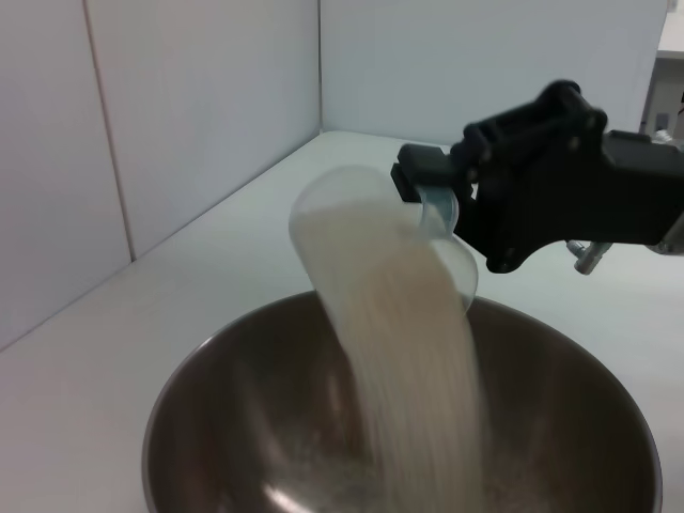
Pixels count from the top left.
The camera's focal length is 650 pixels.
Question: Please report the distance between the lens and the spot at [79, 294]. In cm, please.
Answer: about 54.1 centimeters

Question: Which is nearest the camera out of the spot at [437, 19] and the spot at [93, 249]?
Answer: the spot at [93, 249]

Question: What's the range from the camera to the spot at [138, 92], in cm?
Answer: about 54.7 centimeters

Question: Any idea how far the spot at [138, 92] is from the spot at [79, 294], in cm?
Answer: about 17.5 centimeters

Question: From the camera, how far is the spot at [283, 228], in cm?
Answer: about 64.6 centimeters

